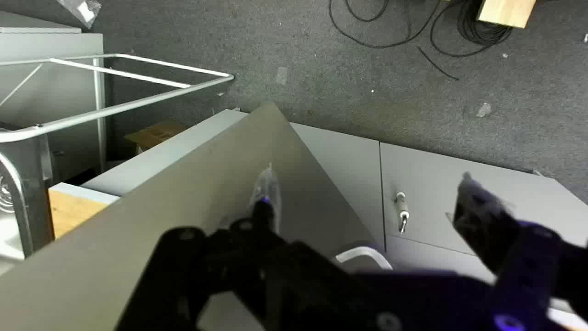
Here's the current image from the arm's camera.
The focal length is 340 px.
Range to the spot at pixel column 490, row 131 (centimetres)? 152.1
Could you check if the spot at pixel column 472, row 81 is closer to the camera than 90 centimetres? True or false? false
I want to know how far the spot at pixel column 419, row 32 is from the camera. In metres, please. 1.451
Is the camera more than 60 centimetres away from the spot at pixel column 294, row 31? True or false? true
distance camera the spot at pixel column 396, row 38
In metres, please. 1.477
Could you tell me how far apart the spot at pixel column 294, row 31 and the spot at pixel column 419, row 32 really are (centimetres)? 54.8
